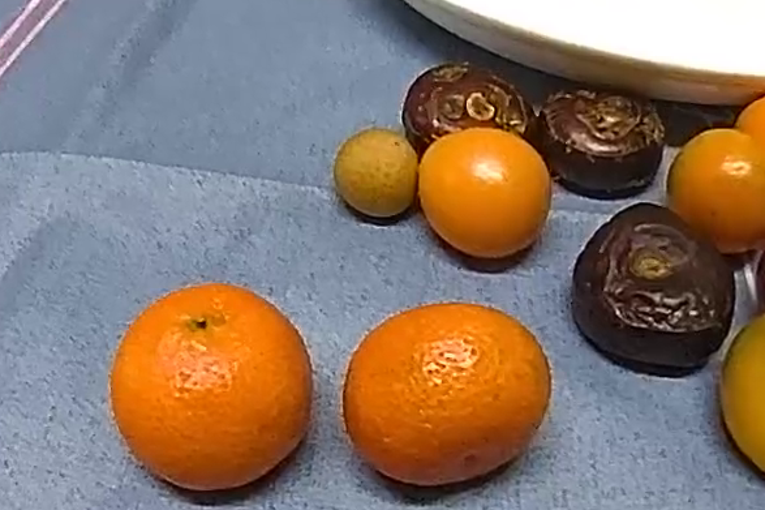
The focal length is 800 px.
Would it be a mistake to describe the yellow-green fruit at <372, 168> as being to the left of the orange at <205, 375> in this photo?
yes

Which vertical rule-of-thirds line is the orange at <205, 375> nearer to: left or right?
left

